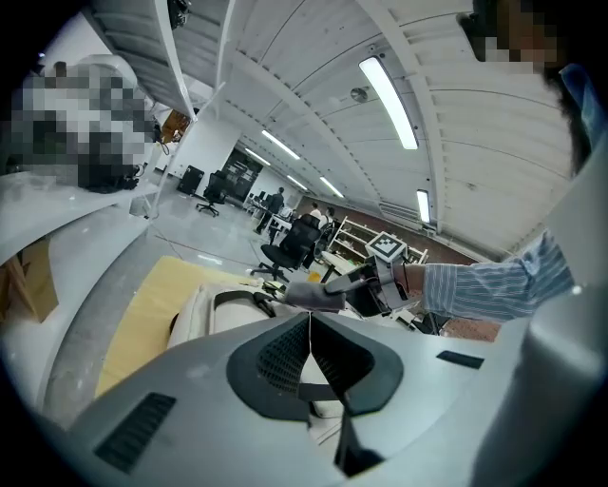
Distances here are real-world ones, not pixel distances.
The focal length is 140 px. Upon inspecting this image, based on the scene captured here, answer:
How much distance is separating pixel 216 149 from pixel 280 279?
193.30 inches

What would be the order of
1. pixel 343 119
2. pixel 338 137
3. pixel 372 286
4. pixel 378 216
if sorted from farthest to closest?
pixel 378 216 > pixel 338 137 > pixel 343 119 > pixel 372 286

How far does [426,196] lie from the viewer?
210.7 centimetres

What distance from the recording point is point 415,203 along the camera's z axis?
314.0cm

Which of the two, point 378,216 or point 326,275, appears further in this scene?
point 378,216

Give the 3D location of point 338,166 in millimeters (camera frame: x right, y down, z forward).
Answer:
(883, -2180, 3791)

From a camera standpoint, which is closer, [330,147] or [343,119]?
[343,119]

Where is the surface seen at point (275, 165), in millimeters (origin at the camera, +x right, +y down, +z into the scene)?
(-1185, -2795, 4783)

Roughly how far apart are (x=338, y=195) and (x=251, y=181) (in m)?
3.22

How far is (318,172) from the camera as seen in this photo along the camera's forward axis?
15.656 feet

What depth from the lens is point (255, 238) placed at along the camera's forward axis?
352.7 centimetres

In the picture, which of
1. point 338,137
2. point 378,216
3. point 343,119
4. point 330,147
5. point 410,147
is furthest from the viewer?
point 378,216

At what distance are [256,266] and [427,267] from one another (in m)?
2.29

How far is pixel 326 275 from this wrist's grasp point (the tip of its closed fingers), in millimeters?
2149

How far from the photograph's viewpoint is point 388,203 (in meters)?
4.05

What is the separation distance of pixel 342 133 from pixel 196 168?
4.45 m

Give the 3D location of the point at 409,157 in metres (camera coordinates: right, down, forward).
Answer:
(1.791, -1.504, 1.991)

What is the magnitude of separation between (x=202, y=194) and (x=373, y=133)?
5174mm

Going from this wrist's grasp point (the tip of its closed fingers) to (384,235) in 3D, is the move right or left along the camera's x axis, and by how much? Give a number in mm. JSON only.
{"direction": "right", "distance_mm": 168}

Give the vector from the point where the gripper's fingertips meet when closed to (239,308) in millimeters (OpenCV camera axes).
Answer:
(-111, 46, 86)

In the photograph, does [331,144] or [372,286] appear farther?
[331,144]

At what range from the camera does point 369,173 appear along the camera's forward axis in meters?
3.29

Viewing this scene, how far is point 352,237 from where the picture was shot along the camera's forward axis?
15.292 ft

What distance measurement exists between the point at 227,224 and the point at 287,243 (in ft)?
6.92

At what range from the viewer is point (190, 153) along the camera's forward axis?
336.0 cm

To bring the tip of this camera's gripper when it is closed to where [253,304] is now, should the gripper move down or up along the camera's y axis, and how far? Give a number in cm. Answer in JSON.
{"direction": "down", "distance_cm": 5.0}

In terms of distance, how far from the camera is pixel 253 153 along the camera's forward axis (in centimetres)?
454.0
